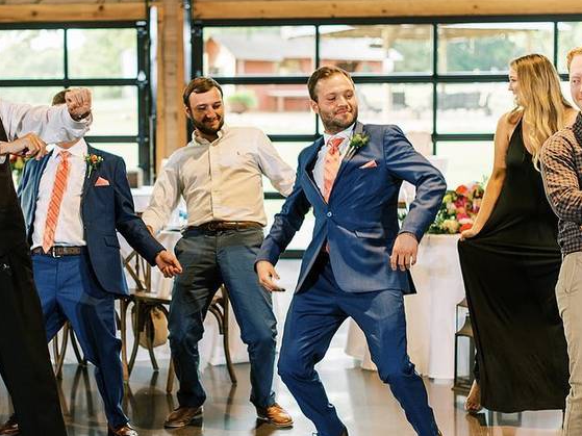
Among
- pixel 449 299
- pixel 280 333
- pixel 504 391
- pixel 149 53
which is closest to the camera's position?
pixel 504 391

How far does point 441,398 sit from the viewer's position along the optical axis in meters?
6.17

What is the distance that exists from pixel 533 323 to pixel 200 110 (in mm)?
1876

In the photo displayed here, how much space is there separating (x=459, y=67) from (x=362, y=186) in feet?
26.7

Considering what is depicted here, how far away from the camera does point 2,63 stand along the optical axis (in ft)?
41.6

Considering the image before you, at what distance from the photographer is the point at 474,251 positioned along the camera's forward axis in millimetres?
5560

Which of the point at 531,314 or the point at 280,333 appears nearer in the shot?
the point at 531,314

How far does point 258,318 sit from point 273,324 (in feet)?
0.32

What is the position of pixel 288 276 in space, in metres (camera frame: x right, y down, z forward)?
(-0.02, 0.56, 11.22)

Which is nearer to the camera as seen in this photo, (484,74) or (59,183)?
(59,183)

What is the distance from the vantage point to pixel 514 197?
545cm

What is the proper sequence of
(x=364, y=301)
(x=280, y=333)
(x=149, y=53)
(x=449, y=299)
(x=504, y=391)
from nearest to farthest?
1. (x=364, y=301)
2. (x=504, y=391)
3. (x=449, y=299)
4. (x=280, y=333)
5. (x=149, y=53)

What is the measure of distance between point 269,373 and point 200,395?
360 millimetres

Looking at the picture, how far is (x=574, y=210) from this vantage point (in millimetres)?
4010

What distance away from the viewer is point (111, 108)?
1265cm

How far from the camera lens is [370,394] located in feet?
20.5

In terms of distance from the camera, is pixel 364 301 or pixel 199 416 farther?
pixel 199 416

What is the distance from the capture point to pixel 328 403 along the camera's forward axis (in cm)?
482

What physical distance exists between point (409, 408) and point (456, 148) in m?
8.21

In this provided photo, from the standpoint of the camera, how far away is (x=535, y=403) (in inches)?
215

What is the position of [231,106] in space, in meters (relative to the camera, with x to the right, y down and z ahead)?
(-0.65, -1.22, 12.72)

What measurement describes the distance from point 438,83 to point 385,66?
0.59m

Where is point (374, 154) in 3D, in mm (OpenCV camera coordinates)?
(324, -247, 4557)
